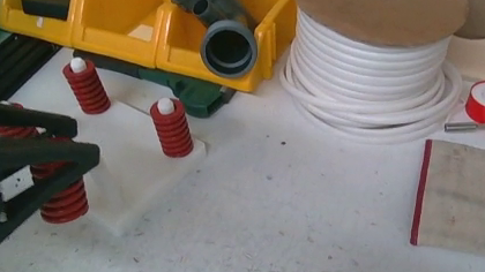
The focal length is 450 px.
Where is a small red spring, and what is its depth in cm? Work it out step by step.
Pixel: (166, 112)
Endpoints: (157, 132), (186, 123)
Span in the image = sqrt((186 - 157)^2 + (132 - 123)^2) = 30 px
True span ≈ 2.7 cm
Distance from the camera = focal length * true span / span in the image = 450 * 2.7 / 30 = 40.5 cm
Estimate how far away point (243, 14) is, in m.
0.500
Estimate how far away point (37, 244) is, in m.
0.376
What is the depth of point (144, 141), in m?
0.449
